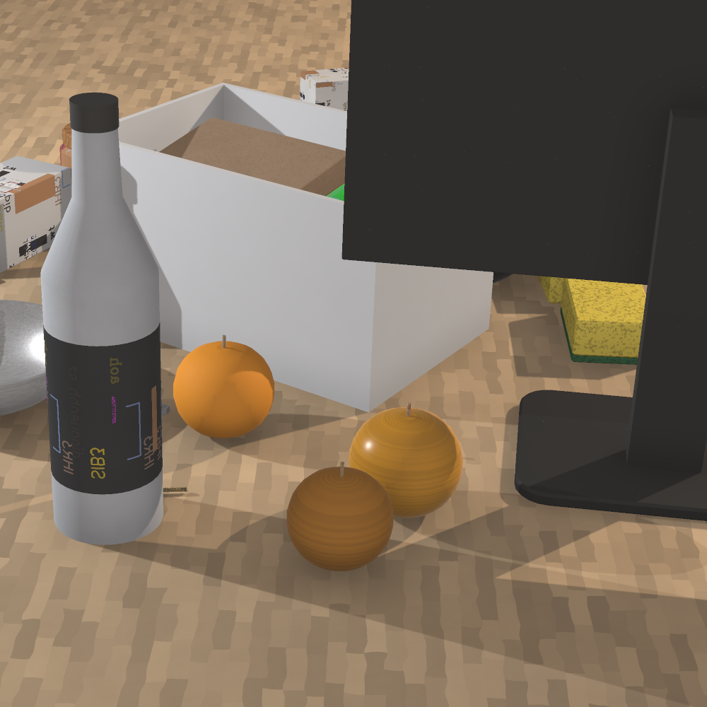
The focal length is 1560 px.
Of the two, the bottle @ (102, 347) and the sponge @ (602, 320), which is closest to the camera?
bottle
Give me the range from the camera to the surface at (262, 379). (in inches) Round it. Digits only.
46
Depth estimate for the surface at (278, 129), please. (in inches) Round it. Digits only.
57
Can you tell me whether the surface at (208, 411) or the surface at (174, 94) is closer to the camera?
surface at (208, 411)
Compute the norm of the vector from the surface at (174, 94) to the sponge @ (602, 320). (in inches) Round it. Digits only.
34
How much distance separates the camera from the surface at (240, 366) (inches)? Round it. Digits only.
46
